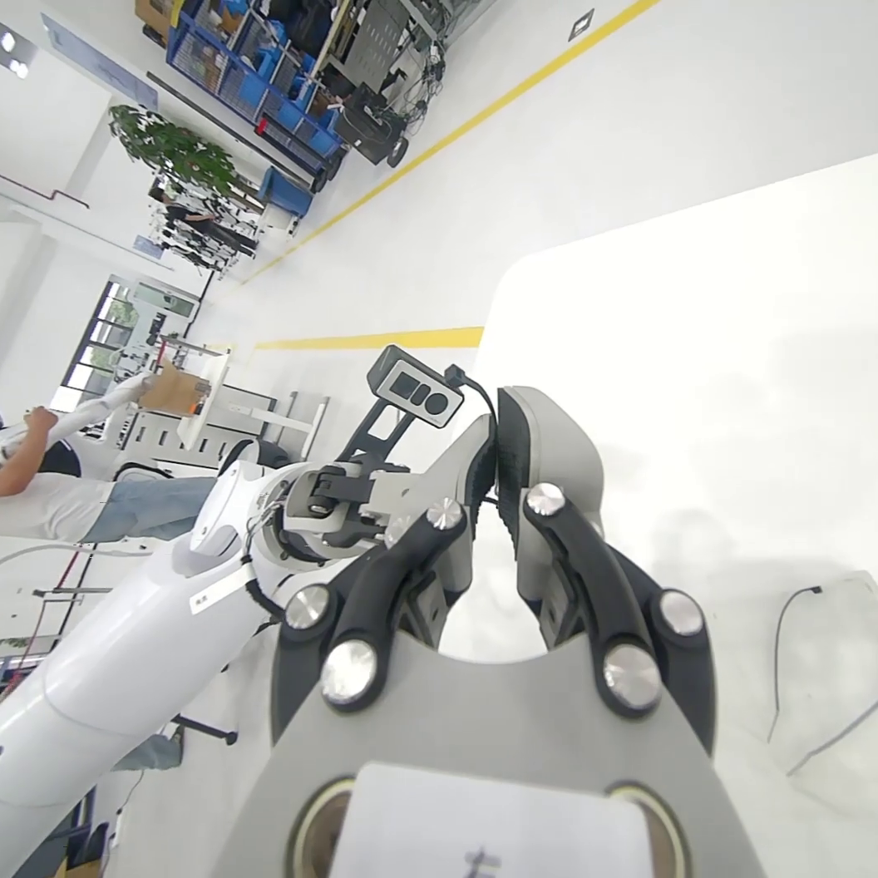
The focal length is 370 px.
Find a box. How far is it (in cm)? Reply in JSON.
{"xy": [175, 392], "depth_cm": 217.2}
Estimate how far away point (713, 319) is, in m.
0.32
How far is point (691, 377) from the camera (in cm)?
31.4
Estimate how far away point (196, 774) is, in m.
2.21
